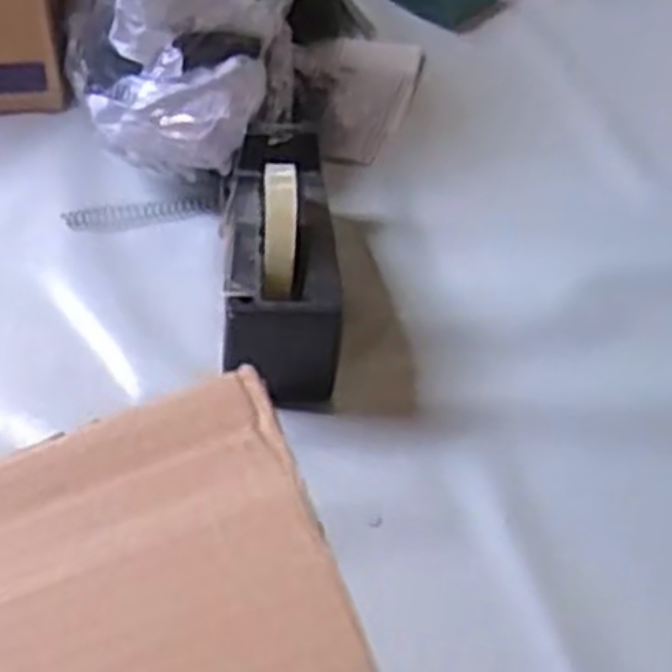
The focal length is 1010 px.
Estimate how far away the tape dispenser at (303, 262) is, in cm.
71.3
